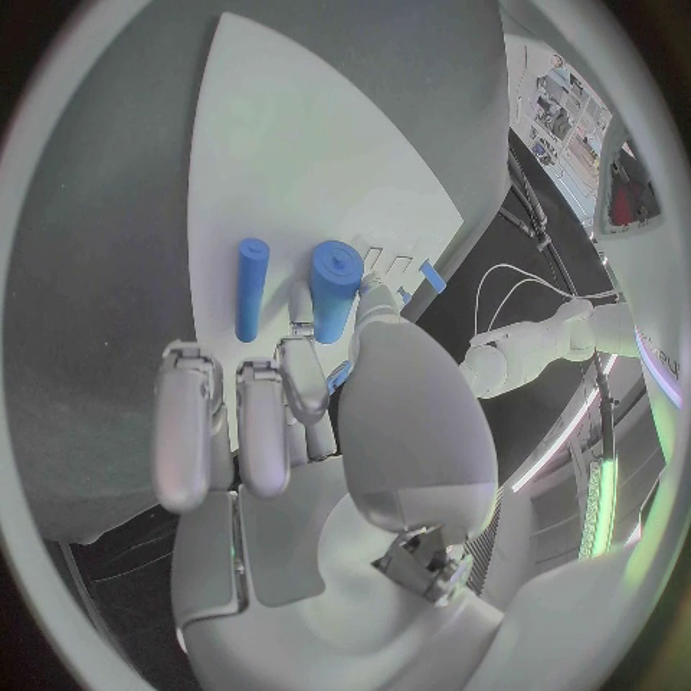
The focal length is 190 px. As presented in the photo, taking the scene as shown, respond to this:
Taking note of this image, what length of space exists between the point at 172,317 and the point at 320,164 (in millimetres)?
96

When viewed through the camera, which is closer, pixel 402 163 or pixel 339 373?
pixel 402 163

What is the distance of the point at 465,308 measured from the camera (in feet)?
2.080

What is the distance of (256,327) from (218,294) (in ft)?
0.089

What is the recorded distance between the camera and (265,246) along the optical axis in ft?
0.264

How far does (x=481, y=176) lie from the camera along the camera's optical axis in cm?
20.3

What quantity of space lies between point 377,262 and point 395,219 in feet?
0.123

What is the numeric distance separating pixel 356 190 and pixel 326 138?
38 mm

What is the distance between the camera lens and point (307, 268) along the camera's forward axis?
12.4 cm

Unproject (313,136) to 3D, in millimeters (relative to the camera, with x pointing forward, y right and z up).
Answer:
(64, -11, 71)

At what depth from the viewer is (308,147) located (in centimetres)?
6.7

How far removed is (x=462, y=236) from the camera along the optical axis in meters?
0.353

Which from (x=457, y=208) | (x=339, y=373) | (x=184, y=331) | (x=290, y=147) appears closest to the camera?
(x=290, y=147)

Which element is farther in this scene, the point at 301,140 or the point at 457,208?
the point at 457,208

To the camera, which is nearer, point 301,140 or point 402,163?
point 301,140

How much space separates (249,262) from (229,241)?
0.045 feet

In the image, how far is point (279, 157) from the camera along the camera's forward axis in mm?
63

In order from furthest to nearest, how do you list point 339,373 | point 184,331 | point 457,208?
point 339,373 → point 457,208 → point 184,331

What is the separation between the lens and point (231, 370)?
14.0 cm

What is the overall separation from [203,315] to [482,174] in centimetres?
36.5

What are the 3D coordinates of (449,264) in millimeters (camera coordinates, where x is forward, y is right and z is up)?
(452, 295, 170)

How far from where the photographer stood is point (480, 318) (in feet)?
1.987

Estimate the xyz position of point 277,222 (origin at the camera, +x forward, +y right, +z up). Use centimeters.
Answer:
(8.5, -3.0, 4.7)
